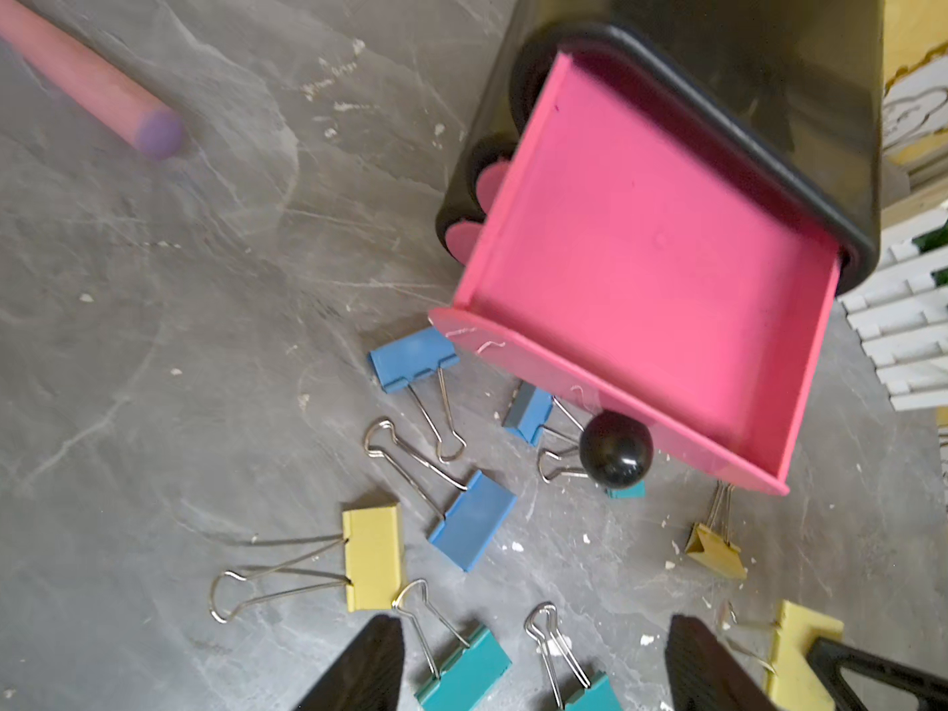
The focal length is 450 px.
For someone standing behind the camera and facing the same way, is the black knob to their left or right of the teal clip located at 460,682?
Right
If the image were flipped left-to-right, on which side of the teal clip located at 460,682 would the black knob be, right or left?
Left
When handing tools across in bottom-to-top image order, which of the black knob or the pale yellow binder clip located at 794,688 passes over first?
The pale yellow binder clip
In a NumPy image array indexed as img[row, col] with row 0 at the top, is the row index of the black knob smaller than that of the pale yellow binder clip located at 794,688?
Yes
